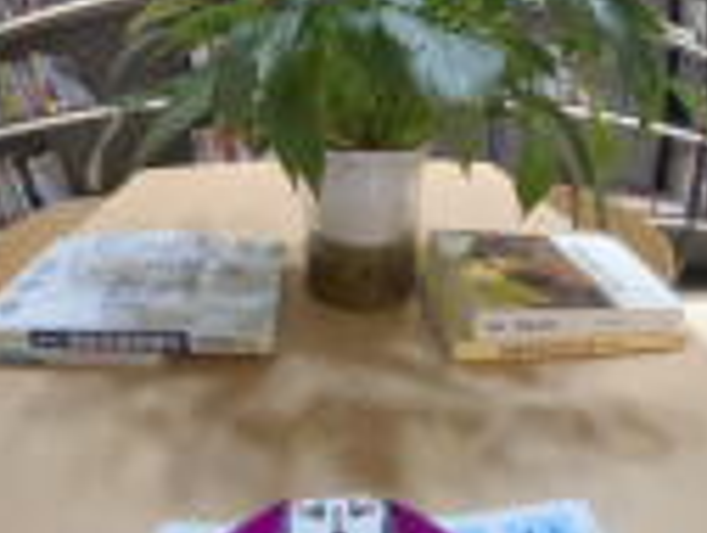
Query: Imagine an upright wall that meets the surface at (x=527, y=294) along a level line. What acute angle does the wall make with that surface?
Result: 89°
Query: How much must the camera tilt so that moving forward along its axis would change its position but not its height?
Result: 26°
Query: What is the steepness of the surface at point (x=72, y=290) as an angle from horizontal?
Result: 1°
